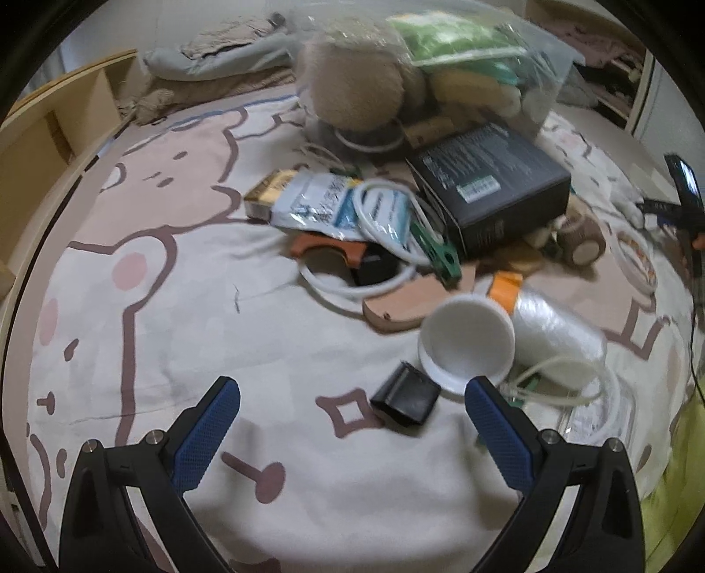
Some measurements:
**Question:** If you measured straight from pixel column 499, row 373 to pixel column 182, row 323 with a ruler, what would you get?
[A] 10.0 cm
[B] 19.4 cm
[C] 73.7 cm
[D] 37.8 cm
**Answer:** B

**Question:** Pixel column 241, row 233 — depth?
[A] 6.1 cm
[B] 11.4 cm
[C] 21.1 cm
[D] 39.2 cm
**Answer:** C

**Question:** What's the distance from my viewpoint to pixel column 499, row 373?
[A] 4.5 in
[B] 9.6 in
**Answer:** A

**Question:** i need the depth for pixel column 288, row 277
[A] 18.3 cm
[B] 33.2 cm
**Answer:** A

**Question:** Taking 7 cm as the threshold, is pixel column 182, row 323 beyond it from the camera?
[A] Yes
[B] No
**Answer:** A

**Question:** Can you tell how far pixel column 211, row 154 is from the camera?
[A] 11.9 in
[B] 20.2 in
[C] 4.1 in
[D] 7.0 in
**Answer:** A

